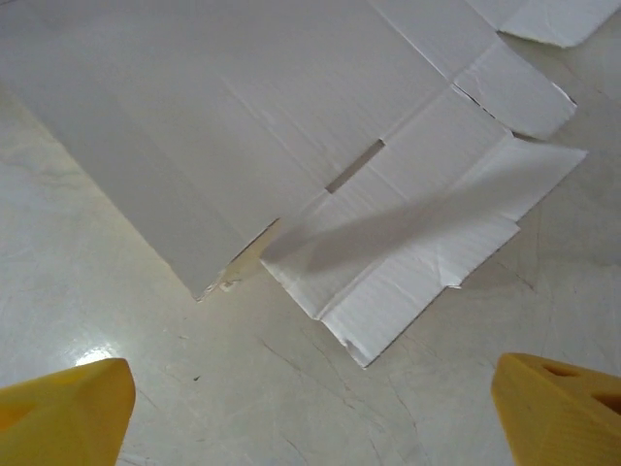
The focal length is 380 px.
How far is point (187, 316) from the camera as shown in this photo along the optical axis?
0.197m

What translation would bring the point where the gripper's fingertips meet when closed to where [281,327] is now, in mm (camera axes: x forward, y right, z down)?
(105, -14, 13)

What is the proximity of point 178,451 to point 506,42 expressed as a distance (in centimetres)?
28.1

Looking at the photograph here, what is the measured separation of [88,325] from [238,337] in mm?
78

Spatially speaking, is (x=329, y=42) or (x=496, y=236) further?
(x=329, y=42)

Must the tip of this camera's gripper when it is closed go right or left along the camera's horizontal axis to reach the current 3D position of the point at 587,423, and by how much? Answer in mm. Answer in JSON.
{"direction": "right", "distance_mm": 46}

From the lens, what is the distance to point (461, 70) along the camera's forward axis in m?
0.209

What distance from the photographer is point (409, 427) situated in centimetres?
19.4

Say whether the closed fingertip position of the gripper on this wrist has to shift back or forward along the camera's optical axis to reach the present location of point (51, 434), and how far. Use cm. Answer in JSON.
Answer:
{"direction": "back", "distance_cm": 2.6}

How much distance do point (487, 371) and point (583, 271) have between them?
2.93 inches

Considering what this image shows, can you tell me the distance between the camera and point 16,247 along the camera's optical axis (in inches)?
7.82

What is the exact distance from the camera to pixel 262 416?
19.4cm

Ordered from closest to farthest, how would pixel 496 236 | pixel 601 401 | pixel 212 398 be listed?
pixel 601 401, pixel 496 236, pixel 212 398

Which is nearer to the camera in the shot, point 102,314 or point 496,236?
point 496,236

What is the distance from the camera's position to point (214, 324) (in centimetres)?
19.7

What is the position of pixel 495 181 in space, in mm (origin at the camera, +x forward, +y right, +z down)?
(195, 97, -27)

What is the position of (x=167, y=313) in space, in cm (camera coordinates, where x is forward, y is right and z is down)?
(19.7, -7.2, 4.1)

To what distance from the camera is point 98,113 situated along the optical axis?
20.5cm

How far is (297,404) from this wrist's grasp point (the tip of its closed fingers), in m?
0.114

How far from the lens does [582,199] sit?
204 mm

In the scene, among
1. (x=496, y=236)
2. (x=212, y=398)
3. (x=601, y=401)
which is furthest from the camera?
(x=212, y=398)

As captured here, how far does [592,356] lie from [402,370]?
0.330 ft

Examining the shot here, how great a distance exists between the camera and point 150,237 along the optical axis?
200mm

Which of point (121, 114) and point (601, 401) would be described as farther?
point (121, 114)

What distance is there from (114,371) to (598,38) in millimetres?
280

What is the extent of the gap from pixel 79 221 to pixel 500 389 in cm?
20.4

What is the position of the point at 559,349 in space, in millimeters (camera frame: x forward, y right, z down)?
(198, 133, 60)
